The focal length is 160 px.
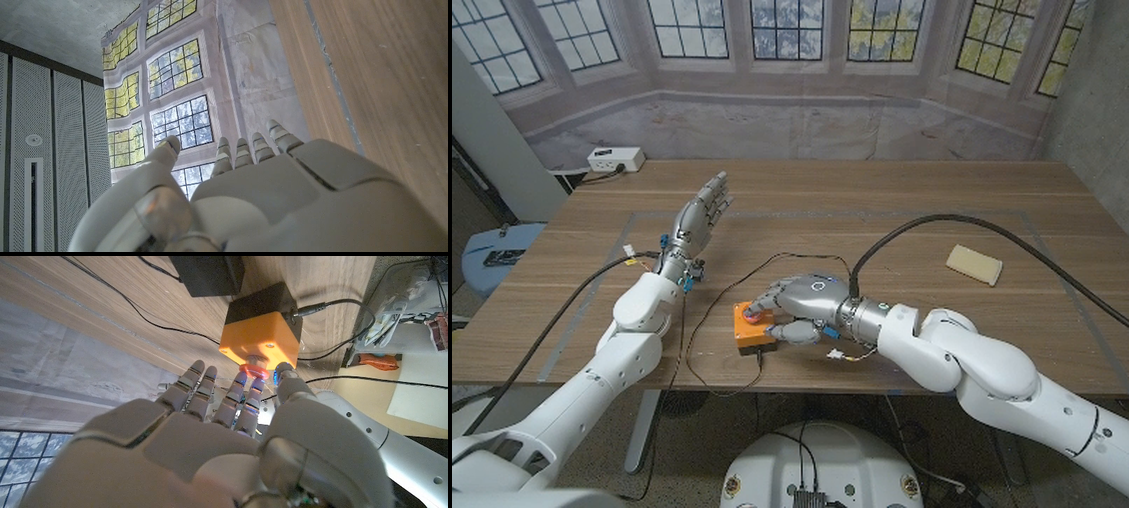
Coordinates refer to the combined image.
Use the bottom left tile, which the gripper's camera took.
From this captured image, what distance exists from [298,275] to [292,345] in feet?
0.206

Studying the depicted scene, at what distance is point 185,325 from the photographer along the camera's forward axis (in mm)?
299

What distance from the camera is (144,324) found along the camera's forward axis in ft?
1.114

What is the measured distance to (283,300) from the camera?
0.162m

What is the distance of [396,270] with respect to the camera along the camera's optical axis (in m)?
1.114

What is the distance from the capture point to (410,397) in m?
1.259

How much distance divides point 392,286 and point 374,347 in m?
0.412

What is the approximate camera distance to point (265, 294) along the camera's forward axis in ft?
0.562

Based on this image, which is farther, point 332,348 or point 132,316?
point 132,316

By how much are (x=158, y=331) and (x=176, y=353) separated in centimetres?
13.4

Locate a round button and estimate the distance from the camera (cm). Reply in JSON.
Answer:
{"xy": [253, 368], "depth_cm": 17.0}

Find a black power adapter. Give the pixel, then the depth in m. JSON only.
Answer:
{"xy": [207, 272], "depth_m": 0.137}

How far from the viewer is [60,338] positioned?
48.3 centimetres

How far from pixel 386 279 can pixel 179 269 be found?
175.3cm

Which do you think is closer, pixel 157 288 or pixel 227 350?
pixel 227 350

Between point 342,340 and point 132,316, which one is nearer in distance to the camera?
point 342,340

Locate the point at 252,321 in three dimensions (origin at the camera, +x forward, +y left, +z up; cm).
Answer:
(17.3, -2.8, 6.8)

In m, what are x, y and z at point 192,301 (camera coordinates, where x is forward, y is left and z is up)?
(0.227, 0.051, 0.116)

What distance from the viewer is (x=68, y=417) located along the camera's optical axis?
0.503 meters
